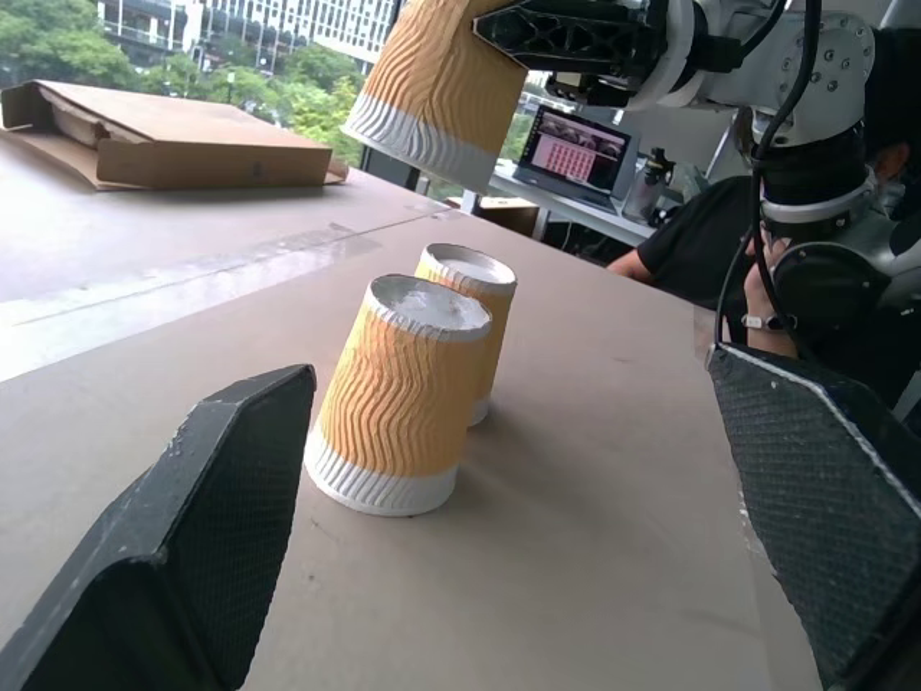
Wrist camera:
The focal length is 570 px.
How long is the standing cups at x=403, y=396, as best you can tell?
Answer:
10.1 cm.
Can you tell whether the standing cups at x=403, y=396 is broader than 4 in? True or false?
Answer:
False.
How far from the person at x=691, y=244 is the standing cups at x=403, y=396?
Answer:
93.2 cm.
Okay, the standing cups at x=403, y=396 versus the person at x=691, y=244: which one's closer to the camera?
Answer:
The standing cups.
